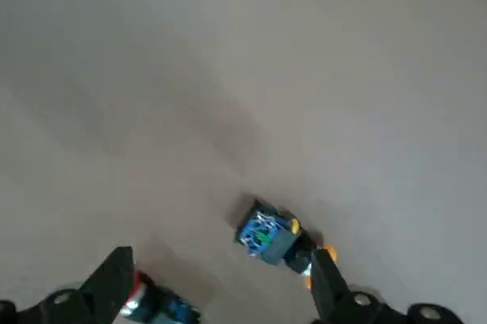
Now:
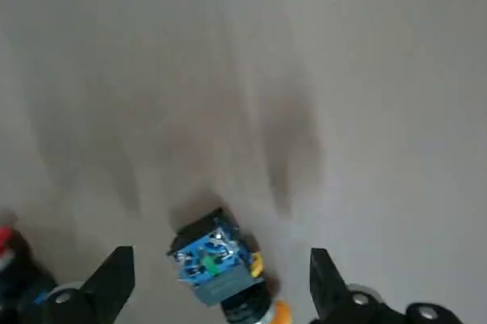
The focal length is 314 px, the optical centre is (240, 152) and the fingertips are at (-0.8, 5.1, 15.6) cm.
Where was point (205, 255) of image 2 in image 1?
[257, 232]
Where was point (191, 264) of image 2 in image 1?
[251, 242]
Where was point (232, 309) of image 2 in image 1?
[290, 261]
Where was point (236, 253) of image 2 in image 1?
[275, 222]
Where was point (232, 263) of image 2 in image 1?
[276, 230]
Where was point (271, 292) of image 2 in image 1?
[316, 241]
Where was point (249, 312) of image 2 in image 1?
[302, 258]
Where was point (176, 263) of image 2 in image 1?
[242, 245]
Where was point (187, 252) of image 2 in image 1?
[245, 235]
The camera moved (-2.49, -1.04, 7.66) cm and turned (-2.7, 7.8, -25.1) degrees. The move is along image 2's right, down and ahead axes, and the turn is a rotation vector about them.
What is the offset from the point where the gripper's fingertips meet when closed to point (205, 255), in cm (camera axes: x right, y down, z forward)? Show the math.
In image 1: (257, 232)
Lens distortion: small
Without the rotation = (257, 232) rotated by (2.7, -7.8, 25.1) degrees = (183, 208)
Disparity in y = 208 - 255 = -47 px
Pixels from centre = 208 - 152 = 56 px
Depth = (focal length * move down - pixels from centre * move ahead) / disparity = (314 * (-1.04) - 56 * 7.66) / (-47) = (-326.56 - 428.96) / (-47) = -755.52 / (-47) = 16.1 cm
Right of the camera = (x - centre x) * depth / focal length = (205 - 240) * 16.1 / 314 = -1.8 cm
Down from the camera = (y - centre y) * depth / focal length = (255 - 152) * 16.1 / 314 = 5.3 cm
Offset = (right, down, depth) - fingertips = (-1.8, 5.3, 16.1) - (-0.8, 5.1, 15.6) = (-1.0, 0.2, 0.5) cm
Between the fingers? yes
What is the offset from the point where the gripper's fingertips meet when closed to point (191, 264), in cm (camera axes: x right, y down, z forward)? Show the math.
In image 1: (251, 242)
Lens distortion: small
Without the rotation = (251, 242) rotated by (2.7, -7.8, 25.1) degrees = (173, 215)
Disparity in y = 215 - 264 = -49 px
Pixels from centre = 215 - 152 = 63 px
Depth = (focal length * move down - pixels from centre * move ahead) / disparity = (314 * (-1.04) - 63 * 7.66) / (-49) = (-326.56 - 482.58) / (-49) = -809.14 / (-49) = 16.5 cm
Right of the camera = (x - centre x) * depth / focal length = (191 - 240) * 16.5 / 314 = -2.6 cm
Down from the camera = (y - centre y) * depth / focal length = (264 - 152) * 16.5 / 314 = 5.9 cm
Offset = (right, down, depth) - fingertips = (-2.6, 5.9, 16.5) - (-0.8, 5.1, 15.6) = (-1.8, 0.8, 0.9) cm
Between the fingers? maybe
